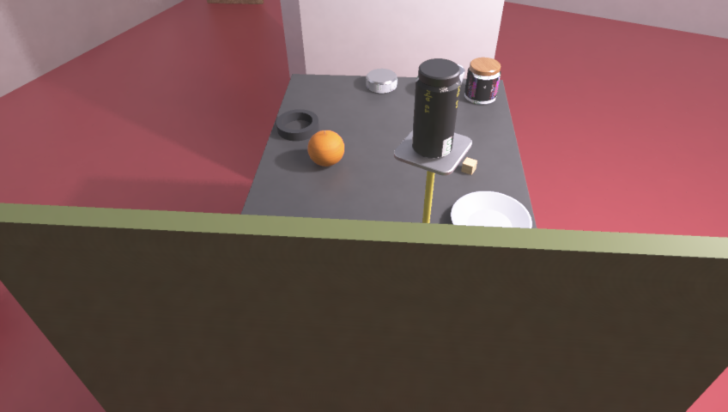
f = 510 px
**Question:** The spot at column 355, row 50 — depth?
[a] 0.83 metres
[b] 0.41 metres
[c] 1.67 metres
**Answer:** [c] 1.67 metres

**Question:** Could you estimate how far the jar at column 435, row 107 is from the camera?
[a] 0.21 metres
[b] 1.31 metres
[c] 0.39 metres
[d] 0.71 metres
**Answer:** [d] 0.71 metres

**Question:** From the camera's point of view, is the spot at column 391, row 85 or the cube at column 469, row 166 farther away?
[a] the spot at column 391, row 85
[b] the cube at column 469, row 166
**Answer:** [a] the spot at column 391, row 85

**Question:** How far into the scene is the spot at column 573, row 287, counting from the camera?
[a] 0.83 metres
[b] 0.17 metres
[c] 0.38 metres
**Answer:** [c] 0.38 metres

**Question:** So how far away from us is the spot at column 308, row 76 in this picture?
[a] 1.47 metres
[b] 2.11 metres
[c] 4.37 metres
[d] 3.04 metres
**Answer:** [a] 1.47 metres

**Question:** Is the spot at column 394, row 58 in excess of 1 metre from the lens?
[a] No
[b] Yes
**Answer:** [b] Yes

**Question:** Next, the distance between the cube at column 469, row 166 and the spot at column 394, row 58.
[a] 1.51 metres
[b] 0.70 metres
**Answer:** [b] 0.70 metres

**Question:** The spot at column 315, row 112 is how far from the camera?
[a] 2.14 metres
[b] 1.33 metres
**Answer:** [b] 1.33 metres

